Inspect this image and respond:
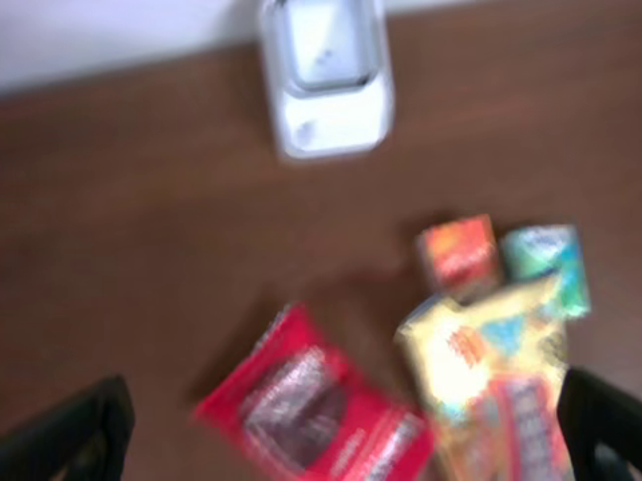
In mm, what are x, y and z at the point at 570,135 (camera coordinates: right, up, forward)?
(244, 103, 408)

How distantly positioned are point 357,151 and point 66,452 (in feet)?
1.193

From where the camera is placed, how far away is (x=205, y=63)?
44.2 centimetres

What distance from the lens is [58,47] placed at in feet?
1.365

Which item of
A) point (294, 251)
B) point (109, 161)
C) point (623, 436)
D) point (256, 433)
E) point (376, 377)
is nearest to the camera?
point (623, 436)

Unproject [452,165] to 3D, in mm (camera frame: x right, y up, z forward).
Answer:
(125, 72, 404)

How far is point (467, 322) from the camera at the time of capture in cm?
32.7

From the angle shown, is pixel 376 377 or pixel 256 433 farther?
pixel 376 377

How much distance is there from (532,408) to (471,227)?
0.148 meters

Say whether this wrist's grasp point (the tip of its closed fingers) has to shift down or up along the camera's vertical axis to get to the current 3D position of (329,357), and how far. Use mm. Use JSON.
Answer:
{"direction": "down", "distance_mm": 58}

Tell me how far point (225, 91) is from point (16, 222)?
0.732 ft

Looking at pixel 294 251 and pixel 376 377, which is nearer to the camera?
pixel 376 377

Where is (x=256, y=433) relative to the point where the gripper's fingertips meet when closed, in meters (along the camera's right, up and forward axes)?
(-0.053, -0.108, 0.227)

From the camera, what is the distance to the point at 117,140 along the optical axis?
423 mm

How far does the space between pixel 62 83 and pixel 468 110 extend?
1.320ft

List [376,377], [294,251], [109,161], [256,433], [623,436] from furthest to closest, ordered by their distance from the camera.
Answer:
[109,161] → [294,251] → [376,377] → [256,433] → [623,436]

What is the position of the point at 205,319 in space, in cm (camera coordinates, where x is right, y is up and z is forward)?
(-9.8, -6.8, 37.6)

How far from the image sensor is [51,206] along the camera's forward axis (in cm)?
40.8

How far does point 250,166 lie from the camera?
1.349 ft

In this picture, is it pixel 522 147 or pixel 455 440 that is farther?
pixel 522 147

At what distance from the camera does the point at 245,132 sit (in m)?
0.420

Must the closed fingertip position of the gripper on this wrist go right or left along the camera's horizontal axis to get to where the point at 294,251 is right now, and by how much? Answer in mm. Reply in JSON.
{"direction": "left", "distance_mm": 28}

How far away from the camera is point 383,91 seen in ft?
1.172

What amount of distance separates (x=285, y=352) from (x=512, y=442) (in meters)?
0.182

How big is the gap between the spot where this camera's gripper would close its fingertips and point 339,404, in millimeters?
245

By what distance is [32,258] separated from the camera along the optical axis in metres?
0.396

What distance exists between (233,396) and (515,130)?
1.150ft
